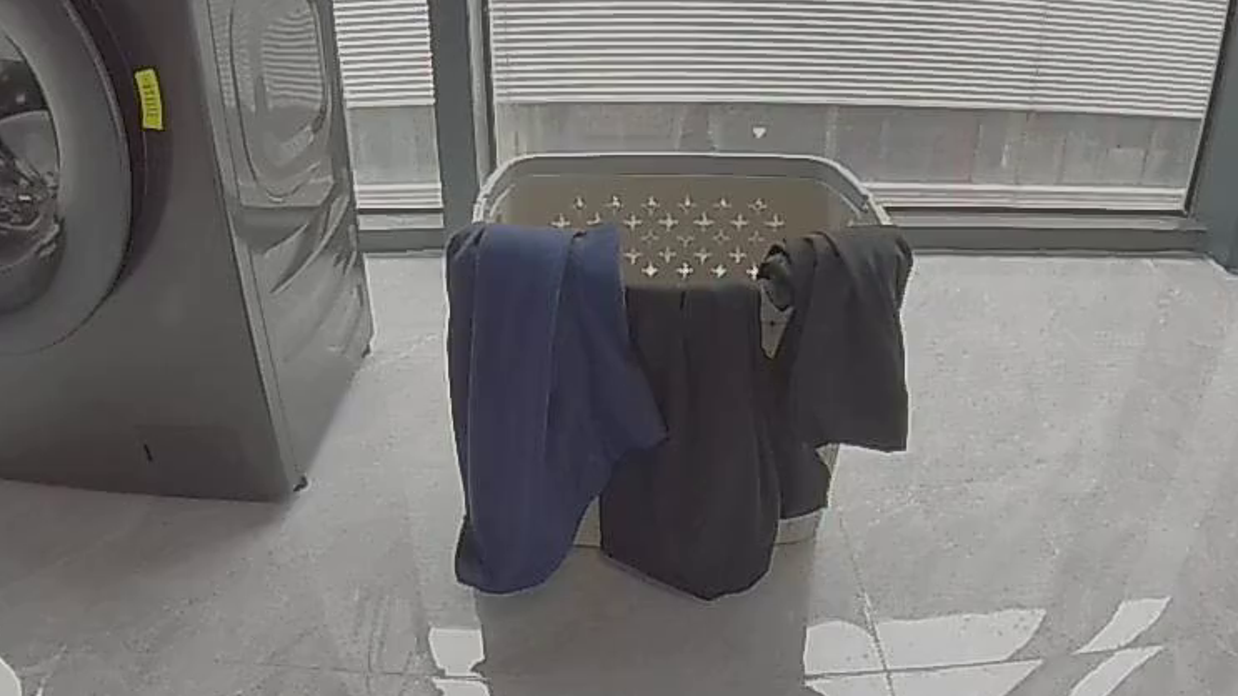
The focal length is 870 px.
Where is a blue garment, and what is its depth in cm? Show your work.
Pixel: (545, 385)
Endpoints: (548, 229), (562, 562)
Size in pixels = sqrt((562 - 548)^2 + (562 - 229)^2) = 333 px
Physical size ≈ 29.6 cm
Depth = focal length * physical size / size in pixels = 870 * 29.6 / 333 = 77.3 cm
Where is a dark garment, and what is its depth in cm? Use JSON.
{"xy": [690, 508], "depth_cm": 77.5}
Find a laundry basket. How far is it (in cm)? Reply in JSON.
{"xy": [700, 215], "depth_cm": 97.2}
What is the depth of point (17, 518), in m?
0.926
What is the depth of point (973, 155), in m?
1.574
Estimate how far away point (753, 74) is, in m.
1.512
